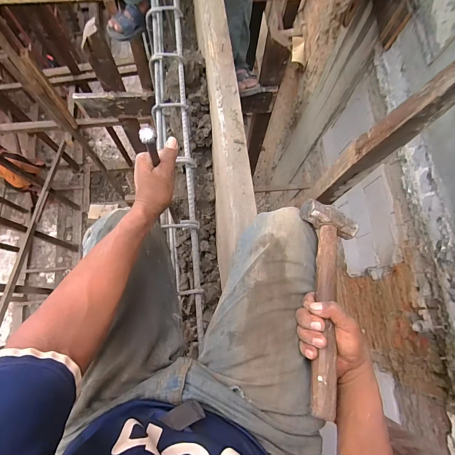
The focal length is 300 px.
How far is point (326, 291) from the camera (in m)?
0.416
